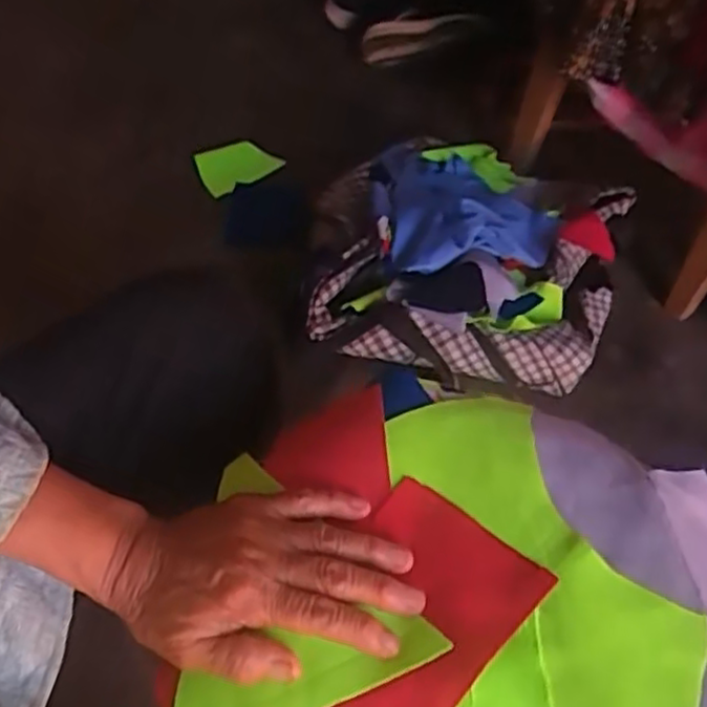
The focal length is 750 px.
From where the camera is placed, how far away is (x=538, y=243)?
101.5 centimetres

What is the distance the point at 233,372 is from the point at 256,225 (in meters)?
0.23

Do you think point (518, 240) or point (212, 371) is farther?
point (212, 371)

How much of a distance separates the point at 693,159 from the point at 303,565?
705mm

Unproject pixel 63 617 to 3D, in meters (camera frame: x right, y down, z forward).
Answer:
(-0.165, 0.150, 0.421)

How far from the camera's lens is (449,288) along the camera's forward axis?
0.94 m

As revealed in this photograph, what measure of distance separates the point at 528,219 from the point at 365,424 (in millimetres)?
657

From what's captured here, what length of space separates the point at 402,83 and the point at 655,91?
0.54 metres

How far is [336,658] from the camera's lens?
0.38 metres

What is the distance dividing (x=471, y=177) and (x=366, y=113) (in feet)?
1.23

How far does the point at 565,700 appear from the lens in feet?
1.20

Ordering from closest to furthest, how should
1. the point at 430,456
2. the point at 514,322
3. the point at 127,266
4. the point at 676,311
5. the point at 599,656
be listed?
the point at 599,656, the point at 430,456, the point at 514,322, the point at 676,311, the point at 127,266

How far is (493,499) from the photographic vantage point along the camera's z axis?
1.410ft

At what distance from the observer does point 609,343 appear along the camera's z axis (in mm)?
1028

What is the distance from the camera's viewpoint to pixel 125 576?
38.7 cm

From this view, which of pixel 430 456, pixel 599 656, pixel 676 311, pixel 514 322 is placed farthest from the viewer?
pixel 676 311

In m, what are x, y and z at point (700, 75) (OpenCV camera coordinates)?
(0.376, -0.302, 0.831)

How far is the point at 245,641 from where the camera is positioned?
0.37 meters

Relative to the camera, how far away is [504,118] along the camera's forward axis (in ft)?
4.43

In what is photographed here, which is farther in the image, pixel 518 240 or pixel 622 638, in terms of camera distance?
pixel 518 240

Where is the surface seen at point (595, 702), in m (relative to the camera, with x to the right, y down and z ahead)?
(0.117, 0.169, 0.365)

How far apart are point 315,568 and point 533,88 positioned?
0.90 meters

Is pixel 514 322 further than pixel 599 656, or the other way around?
pixel 514 322
